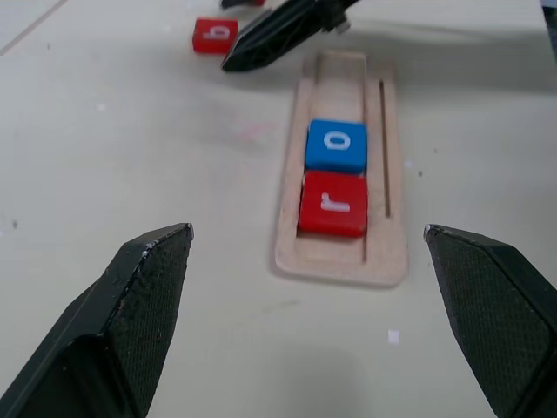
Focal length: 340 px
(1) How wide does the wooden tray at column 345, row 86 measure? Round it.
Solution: About 6 cm
